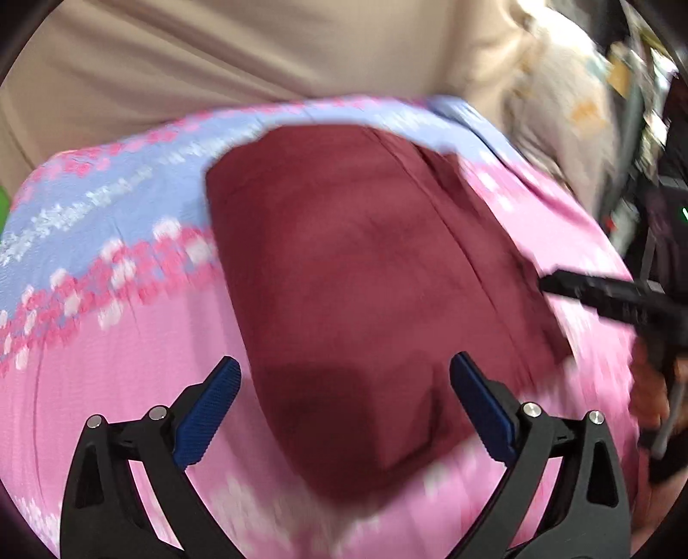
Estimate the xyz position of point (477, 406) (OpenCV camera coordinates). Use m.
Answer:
(0.051, 0.047, 0.080)

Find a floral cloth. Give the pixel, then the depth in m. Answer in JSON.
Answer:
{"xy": [530, 208], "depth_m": 0.394}

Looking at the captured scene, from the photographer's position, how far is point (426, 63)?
1.537ft

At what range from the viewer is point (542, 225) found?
0.36m

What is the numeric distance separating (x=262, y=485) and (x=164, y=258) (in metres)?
0.24

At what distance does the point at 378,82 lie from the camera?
0.49 meters

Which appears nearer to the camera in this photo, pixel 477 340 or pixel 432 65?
pixel 477 340

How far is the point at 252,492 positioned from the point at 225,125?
21.09 inches

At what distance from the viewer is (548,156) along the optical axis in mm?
435

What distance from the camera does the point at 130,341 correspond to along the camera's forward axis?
18.2 cm

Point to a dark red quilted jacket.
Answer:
[357, 275]

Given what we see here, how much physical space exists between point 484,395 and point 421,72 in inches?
28.16

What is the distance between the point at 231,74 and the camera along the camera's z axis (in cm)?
34.9

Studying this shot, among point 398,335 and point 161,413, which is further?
point 398,335

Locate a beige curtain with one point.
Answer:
(258,56)

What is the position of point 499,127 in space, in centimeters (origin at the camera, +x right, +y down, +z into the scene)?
(44.1, -42.3, 54.5)

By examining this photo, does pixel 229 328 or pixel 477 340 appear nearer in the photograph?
pixel 477 340

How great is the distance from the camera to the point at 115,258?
0.23m

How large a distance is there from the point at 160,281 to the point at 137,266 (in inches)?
1.83

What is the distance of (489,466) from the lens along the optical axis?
12.9 centimetres
